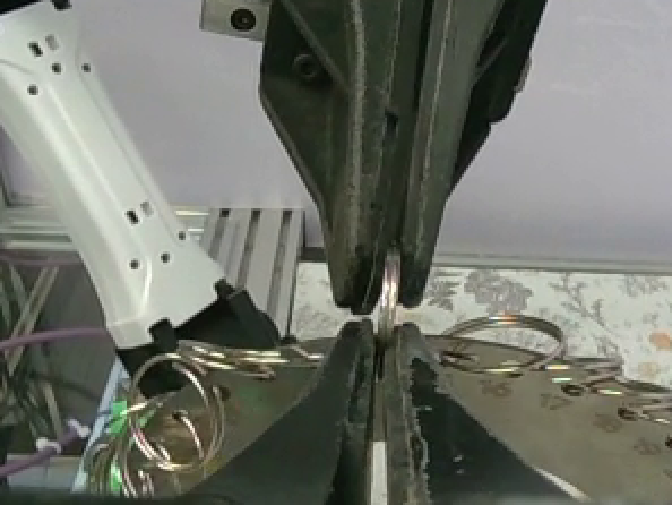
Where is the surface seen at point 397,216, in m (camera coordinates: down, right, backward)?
(-0.006, 0.010, -0.149)

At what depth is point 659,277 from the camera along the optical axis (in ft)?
2.588

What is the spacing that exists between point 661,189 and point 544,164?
116 mm

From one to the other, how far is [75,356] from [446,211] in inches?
14.20

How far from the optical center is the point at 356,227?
0.146 metres

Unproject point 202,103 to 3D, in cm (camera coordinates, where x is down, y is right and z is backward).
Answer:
(-13.4, -11.9, -79.9)

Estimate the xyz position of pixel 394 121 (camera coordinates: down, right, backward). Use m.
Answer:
(-0.022, 0.010, -0.150)

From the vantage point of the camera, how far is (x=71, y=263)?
81.4 centimetres

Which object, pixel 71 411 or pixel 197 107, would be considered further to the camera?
pixel 197 107

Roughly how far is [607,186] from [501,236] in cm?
11.3

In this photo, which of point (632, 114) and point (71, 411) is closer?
point (71, 411)

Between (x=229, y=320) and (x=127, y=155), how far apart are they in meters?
0.112

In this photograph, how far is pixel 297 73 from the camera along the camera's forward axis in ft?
0.647

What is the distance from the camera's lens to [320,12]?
0.187 meters

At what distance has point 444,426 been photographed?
98mm

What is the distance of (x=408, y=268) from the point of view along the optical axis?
0.148 meters

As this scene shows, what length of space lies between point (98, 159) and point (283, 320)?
279 millimetres

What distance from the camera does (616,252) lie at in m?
0.863

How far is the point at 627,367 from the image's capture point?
698 millimetres

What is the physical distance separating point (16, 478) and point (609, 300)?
1.611 feet
